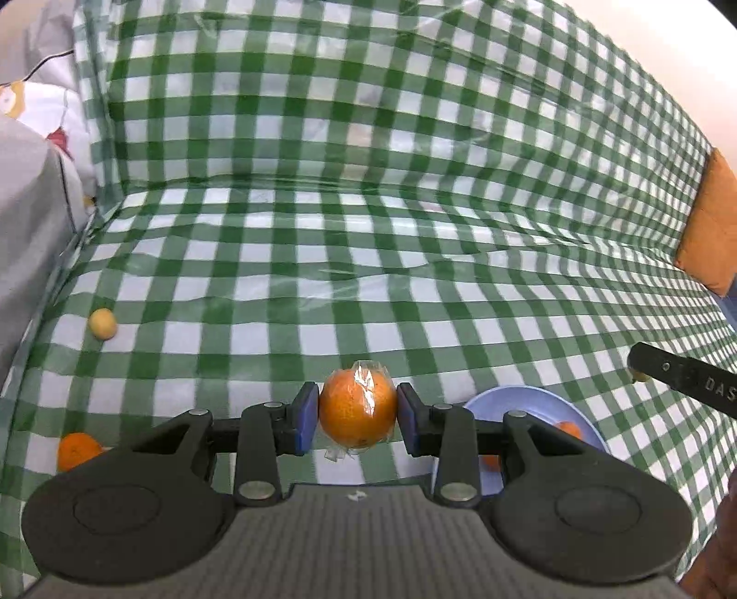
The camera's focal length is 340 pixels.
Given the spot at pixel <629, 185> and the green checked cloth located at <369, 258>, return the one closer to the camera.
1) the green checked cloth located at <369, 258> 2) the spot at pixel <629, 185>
1
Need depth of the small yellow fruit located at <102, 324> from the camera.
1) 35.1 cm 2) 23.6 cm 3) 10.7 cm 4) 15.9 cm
2
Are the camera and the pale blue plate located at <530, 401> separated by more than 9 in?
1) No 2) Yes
2
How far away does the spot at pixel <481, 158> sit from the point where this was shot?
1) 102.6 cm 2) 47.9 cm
2
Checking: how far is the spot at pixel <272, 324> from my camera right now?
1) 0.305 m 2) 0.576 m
1
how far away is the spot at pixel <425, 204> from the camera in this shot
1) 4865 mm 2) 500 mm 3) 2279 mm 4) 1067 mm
2
